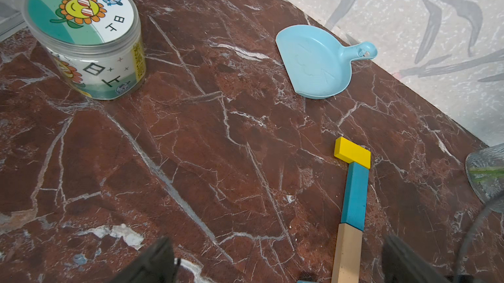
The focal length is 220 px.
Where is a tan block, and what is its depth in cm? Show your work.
Pixel: (344, 281)
Opposite edges: (333, 268), (359, 270)
Apparent size = sqrt((359 - 333)^2 + (270 - 268)^2) = 26 px
True size ≈ 3.4 cm
Distance = focal length * true size / apparent size = 220 * 3.4 / 26 = 28.8 cm
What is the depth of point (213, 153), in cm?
28.2
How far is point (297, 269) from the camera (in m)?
0.267
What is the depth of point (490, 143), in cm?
57.6
